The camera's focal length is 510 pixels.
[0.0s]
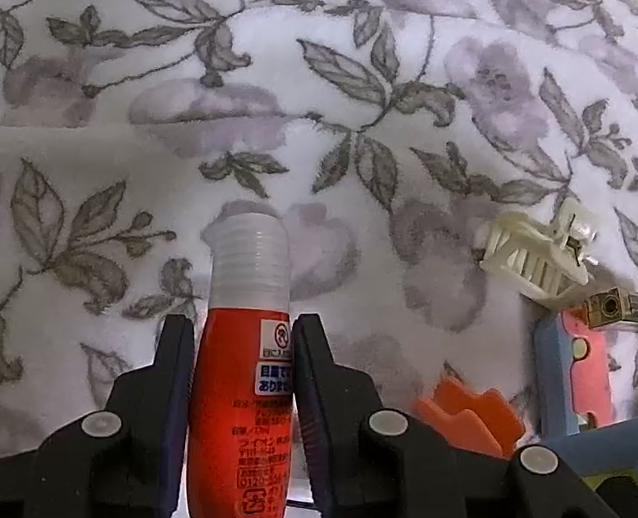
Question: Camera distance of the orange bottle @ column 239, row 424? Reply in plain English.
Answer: Maybe 10.3 centimetres.

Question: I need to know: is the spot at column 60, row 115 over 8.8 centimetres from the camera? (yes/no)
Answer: yes

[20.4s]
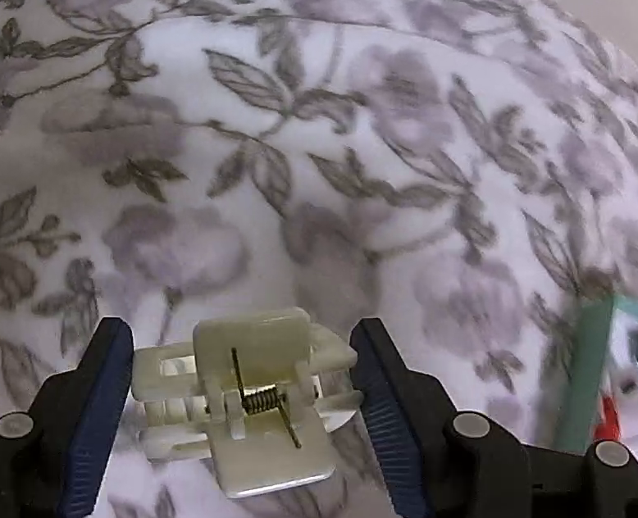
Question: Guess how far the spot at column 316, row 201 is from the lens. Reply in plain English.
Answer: 25.6 centimetres or so.

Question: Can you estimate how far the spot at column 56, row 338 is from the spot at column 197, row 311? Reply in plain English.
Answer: I'd say 6.6 centimetres.

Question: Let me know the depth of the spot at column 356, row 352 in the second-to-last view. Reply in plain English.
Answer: It's about 21.8 centimetres away.

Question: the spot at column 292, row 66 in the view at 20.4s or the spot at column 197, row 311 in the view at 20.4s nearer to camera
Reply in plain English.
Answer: Closer: the spot at column 197, row 311 in the view at 20.4s

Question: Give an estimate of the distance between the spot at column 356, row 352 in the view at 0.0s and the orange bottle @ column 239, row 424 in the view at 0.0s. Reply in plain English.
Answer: roughly 11.9 centimetres

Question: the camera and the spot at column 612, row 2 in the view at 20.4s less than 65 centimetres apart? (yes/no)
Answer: yes

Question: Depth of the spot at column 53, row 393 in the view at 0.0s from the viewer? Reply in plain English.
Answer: Close to 18.5 centimetres.

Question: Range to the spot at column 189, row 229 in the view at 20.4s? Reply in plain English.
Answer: I'd say 23.4 centimetres.

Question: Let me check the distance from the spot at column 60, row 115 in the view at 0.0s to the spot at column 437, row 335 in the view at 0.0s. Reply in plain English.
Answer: The distance is about 20.9 centimetres.

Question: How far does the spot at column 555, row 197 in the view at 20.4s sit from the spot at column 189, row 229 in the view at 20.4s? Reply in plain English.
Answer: Around 23.3 centimetres, point to point.

